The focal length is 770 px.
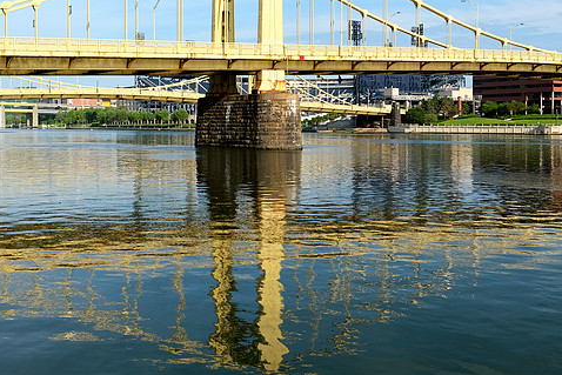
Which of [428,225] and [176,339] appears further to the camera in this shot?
[428,225]

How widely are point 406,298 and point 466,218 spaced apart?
11660mm

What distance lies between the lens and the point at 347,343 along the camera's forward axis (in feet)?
33.9

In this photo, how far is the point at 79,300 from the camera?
42.4 ft

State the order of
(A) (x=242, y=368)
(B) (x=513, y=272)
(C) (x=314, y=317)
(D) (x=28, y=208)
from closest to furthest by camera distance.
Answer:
(A) (x=242, y=368) → (C) (x=314, y=317) → (B) (x=513, y=272) → (D) (x=28, y=208)

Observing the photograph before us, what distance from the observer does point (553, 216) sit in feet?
80.3

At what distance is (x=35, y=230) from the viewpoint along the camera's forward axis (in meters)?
21.5

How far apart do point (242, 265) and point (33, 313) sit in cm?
498

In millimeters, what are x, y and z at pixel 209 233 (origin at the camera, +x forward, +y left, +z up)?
(20855, 1902, -1214)

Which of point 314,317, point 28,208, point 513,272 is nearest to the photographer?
point 314,317

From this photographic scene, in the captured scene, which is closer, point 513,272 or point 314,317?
point 314,317

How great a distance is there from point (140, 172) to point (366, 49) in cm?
3092

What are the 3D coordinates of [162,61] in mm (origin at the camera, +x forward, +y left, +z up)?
(63255, 9727, 10371)

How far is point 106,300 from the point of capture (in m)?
12.9

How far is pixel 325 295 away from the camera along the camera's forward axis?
13166 millimetres

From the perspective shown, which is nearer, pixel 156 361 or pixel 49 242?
pixel 156 361

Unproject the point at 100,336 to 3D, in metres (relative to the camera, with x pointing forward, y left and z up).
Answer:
(10.73, 2.45, -2.02)

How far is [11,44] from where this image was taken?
193 ft

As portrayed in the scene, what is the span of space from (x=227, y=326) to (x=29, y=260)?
23.5 feet

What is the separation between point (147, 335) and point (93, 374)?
1653mm

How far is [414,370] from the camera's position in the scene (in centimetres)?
926

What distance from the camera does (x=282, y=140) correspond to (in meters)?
68.4

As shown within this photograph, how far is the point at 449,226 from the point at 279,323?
1177cm
